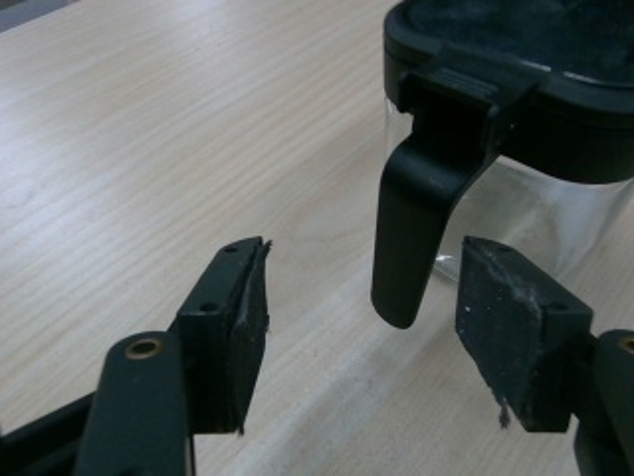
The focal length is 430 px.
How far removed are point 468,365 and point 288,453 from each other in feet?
0.213

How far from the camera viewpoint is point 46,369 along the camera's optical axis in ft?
0.521

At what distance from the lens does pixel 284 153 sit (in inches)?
8.67

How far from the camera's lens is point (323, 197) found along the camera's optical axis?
7.82 inches

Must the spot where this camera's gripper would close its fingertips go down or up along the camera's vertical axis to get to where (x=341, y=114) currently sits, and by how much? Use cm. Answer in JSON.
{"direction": "up", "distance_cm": 7.6}

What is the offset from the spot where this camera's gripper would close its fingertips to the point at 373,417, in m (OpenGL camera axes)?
(0.005, -0.049, -0.022)

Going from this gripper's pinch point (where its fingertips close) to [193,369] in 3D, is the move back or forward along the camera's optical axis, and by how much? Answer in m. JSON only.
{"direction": "back", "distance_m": 0.039}

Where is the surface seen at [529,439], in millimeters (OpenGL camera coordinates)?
(64, -60, -126)

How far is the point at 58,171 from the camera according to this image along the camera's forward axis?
0.231 meters

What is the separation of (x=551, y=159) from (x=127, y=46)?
1.016 ft

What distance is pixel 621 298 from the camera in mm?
151

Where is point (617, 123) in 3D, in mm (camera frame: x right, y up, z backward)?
(69, 26, -96)

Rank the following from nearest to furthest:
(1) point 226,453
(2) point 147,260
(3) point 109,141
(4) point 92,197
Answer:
(1) point 226,453, (2) point 147,260, (4) point 92,197, (3) point 109,141

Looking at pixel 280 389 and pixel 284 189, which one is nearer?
pixel 280 389

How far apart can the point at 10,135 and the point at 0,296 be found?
123 millimetres

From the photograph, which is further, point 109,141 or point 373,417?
point 109,141

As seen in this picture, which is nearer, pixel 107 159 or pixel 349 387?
pixel 349 387

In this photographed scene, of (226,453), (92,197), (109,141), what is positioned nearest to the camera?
(226,453)

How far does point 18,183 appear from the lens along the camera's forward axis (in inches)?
8.97

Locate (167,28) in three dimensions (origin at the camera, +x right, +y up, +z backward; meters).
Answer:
(-0.113, 0.158, -0.327)

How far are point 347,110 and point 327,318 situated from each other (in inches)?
5.06

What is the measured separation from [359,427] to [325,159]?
0.127 meters

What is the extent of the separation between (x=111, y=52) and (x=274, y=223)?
217 millimetres

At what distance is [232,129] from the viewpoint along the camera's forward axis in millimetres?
238

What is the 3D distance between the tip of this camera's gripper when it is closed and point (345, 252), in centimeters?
6.4

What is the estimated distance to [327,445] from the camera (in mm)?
132

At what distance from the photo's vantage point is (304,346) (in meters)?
0.153
